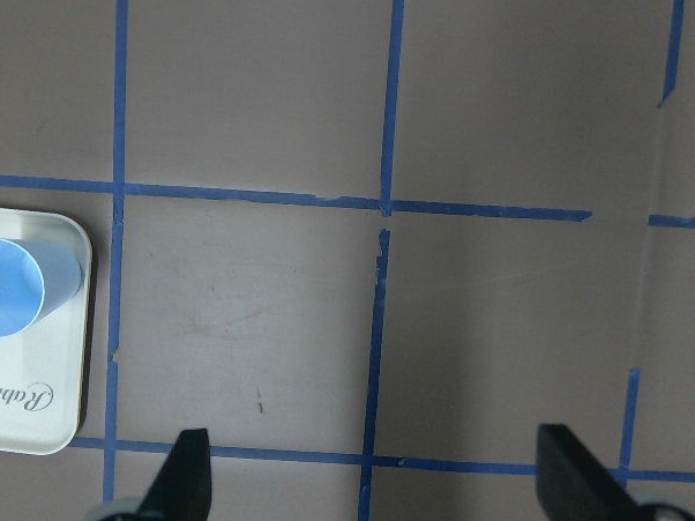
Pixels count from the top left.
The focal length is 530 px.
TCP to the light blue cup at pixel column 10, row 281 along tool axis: 30.7 centimetres
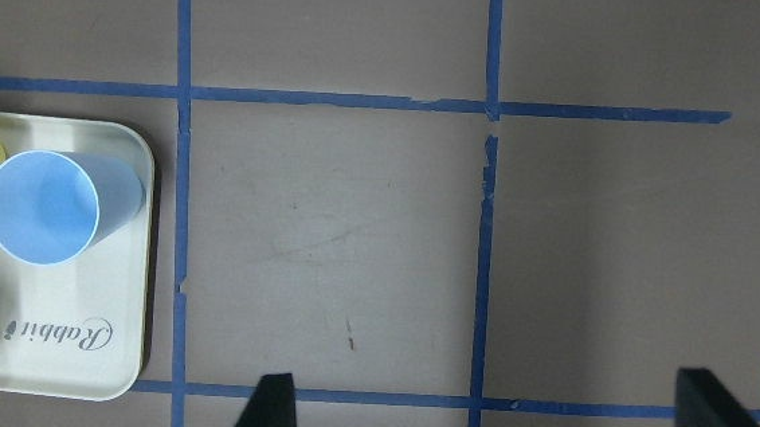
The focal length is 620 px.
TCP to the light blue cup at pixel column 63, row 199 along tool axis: 31.3 centimetres
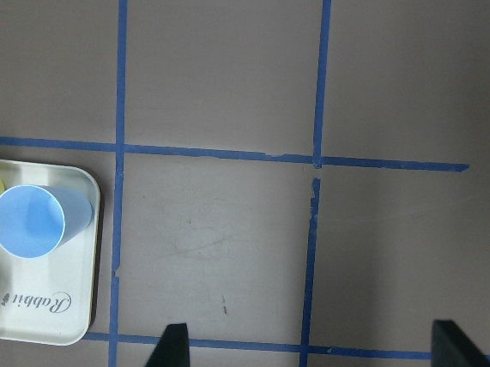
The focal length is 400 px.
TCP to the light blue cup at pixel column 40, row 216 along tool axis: 30.9 centimetres
